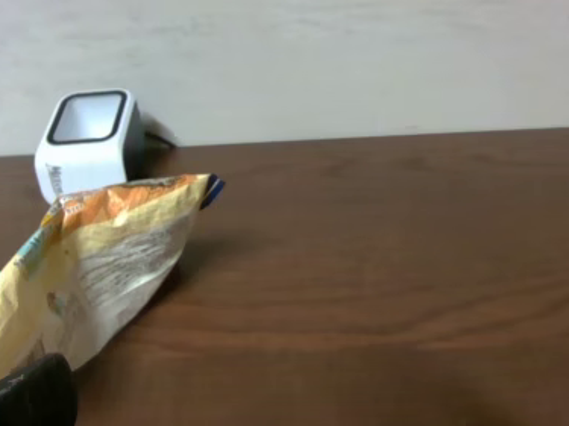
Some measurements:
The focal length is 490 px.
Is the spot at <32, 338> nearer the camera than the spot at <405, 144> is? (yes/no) Yes
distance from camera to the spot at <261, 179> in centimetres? ~53.3 centimeters
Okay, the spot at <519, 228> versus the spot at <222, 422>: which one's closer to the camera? The spot at <222, 422>
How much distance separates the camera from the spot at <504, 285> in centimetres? ~35.5 centimeters
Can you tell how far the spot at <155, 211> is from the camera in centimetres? ~32.0 centimeters
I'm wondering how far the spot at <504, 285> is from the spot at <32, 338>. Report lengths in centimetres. ~30.9 centimeters
